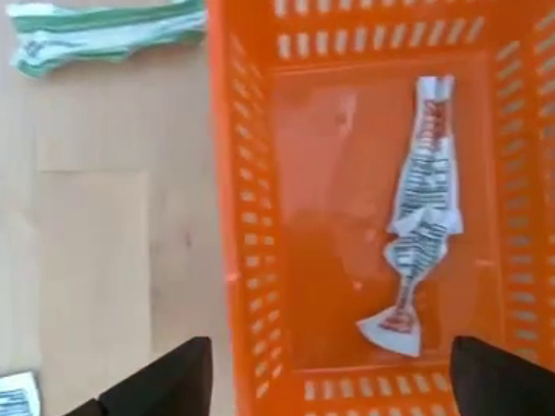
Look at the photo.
In the camera view, which way is the twisted strip from the orange tray seen at column 267, row 295: left or right?

right

Considering only the image's vertical axis, to reach the twisted strip, which way does the orange tray seen at column 267, row 295 need to move?

up

